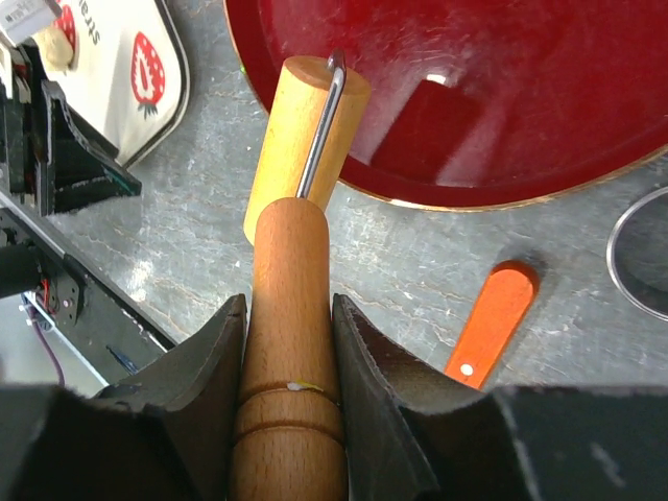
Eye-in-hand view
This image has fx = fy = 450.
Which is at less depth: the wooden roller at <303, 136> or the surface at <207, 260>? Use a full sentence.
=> Comparing the wooden roller at <303, 136> with the surface at <207, 260>, the nearer to the camera is the wooden roller at <303, 136>.
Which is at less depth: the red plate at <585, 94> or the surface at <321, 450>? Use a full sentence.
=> Comparing the red plate at <585, 94> with the surface at <321, 450>, the nearer to the camera is the surface at <321, 450>.
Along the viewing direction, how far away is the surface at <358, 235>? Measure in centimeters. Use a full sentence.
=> The surface at <358, 235> lies at roughly 30.9 centimeters from the camera.
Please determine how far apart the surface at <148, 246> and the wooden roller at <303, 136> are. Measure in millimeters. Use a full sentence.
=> The direct distance between the surface at <148, 246> and the wooden roller at <303, 136> works out to 294 millimeters.
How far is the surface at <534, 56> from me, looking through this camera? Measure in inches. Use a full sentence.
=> The surface at <534, 56> is at a depth of 9.2 inches.
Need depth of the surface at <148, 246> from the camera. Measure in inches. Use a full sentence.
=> Along the camera's viewing axis, the surface at <148, 246> is 17.0 inches out.
